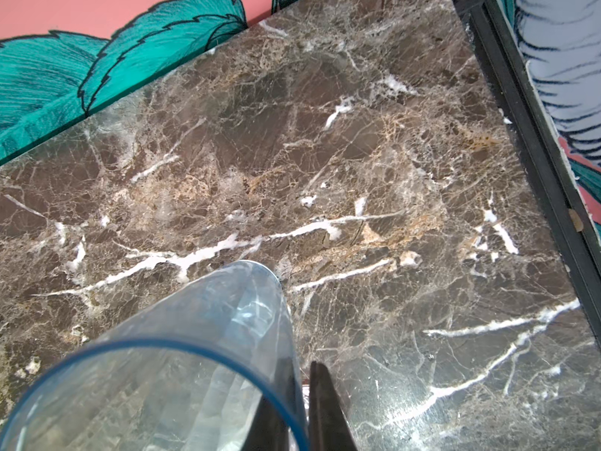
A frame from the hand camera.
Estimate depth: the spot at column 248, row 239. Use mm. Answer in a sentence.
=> Along the camera's viewing axis, the spot at column 248, row 239 is 214 mm out.
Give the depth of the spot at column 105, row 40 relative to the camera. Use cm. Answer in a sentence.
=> The camera is separated from the spot at column 105, row 40 by 19.1 cm.
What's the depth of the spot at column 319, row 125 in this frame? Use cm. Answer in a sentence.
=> The spot at column 319, row 125 sits 21.1 cm from the camera.
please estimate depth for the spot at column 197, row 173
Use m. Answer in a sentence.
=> Measured from the camera, the spot at column 197, row 173 is 0.217 m away.
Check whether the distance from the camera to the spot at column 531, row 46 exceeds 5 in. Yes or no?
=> yes
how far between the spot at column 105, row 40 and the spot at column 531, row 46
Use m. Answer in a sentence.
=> The spot at column 105, row 40 and the spot at column 531, row 46 sit about 0.362 m from each other.
